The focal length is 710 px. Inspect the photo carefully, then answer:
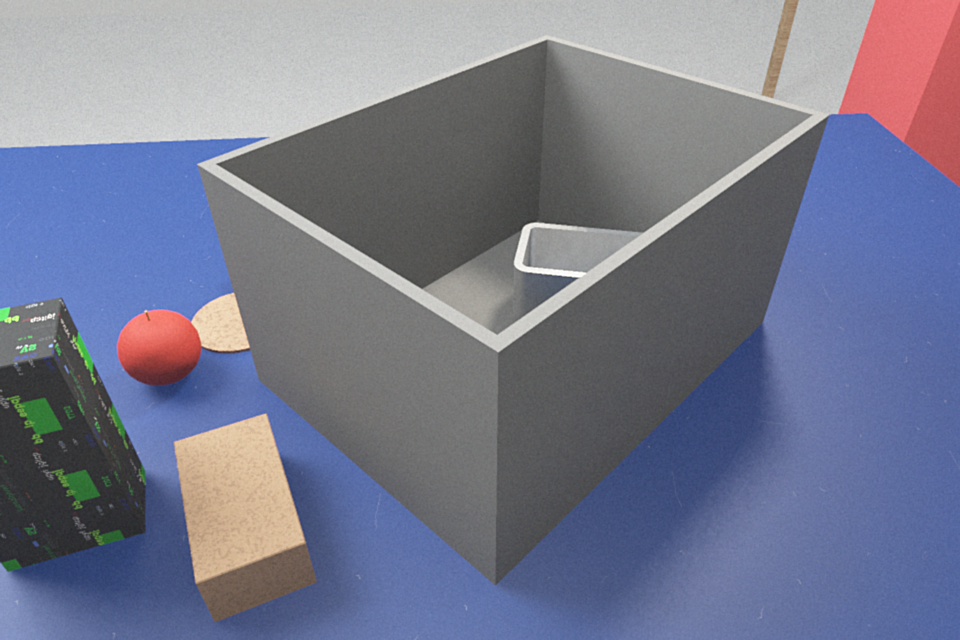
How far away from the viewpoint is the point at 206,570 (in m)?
0.451

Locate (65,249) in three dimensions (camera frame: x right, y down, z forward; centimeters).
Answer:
(-48.7, -8.3, 83.0)

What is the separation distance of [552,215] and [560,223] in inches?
0.55

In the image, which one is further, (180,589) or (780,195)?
(780,195)

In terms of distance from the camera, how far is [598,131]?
739mm

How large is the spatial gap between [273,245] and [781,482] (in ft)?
1.411

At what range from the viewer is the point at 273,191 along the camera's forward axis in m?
0.565

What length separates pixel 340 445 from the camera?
1.914 ft

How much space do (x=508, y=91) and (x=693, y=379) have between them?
341mm

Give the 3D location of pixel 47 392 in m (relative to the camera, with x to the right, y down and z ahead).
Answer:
(-0.263, 0.044, 0.430)

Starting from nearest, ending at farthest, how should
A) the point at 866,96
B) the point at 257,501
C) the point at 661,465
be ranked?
the point at 257,501, the point at 661,465, the point at 866,96

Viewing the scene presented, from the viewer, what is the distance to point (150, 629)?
472 mm

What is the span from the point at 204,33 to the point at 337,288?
4.474 m

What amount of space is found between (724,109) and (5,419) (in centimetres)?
59.9

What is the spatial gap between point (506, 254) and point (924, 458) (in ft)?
1.469

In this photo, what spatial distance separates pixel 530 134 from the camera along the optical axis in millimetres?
779

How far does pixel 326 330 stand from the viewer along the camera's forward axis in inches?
19.43

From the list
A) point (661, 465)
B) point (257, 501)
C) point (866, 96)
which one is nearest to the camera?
point (257, 501)

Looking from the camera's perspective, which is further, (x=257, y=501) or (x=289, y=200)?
(x=289, y=200)

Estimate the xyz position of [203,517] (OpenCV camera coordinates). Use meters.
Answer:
(-0.189, 0.135, 0.482)

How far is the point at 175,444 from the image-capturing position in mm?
532

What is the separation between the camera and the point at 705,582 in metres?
0.496

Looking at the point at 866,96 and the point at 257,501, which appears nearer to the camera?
the point at 257,501
